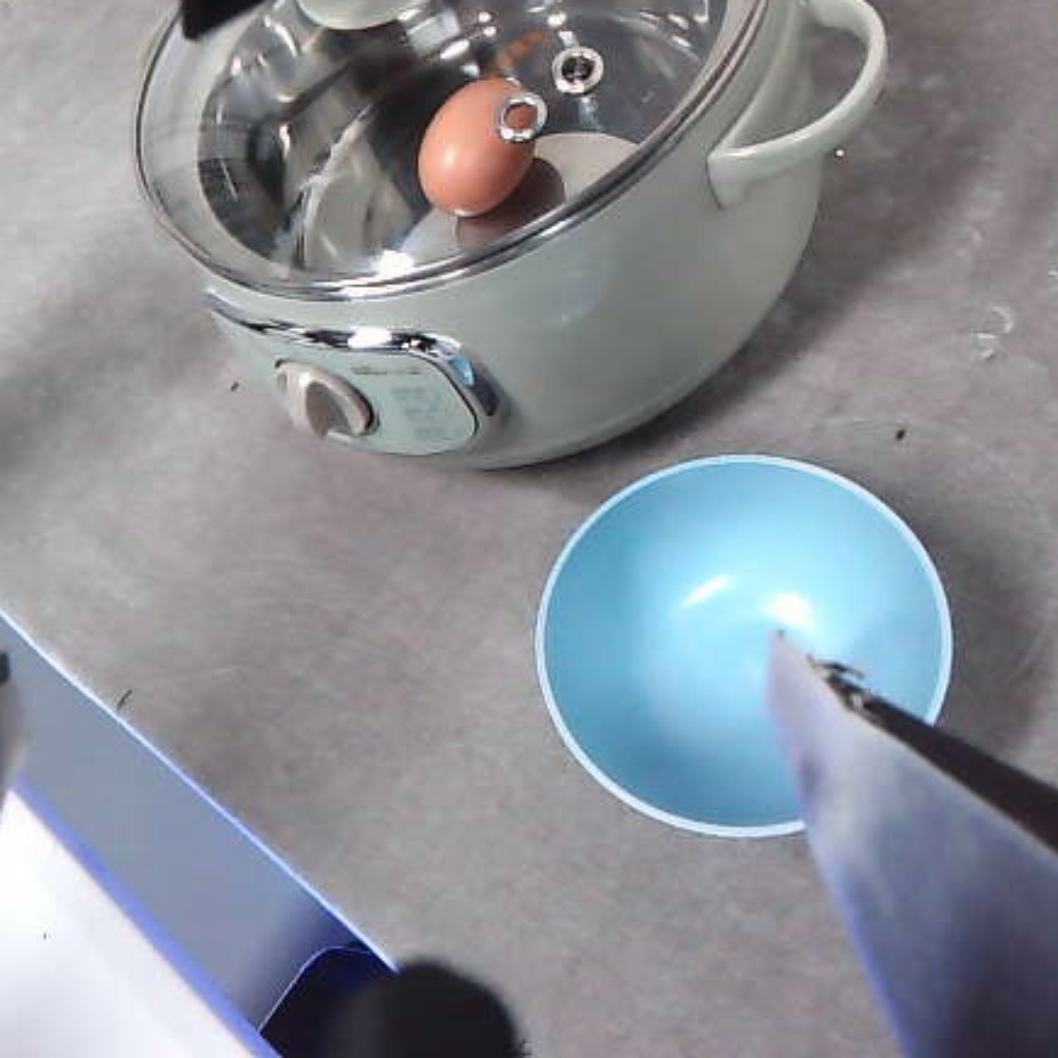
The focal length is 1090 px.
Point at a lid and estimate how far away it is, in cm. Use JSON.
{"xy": [317, 161], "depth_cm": 49.8}
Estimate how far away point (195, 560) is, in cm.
49.6
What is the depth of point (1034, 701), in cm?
34.0
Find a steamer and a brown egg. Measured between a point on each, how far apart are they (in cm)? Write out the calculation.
Steamer: at (582, 356), depth ≈ 36.8 cm
Brown egg: at (477, 147), depth ≈ 43.0 cm
Gap in the image plane ≈ 9.4 cm
Depth gap = 43.0 - 36.8 = 6.2 cm
Distance = √(gap in the image plane² + depth gap²) = √(9.4² + 6.2²) = 11.3 cm
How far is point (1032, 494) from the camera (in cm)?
37.0
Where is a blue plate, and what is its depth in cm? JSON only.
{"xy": [631, 623], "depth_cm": 38.0}
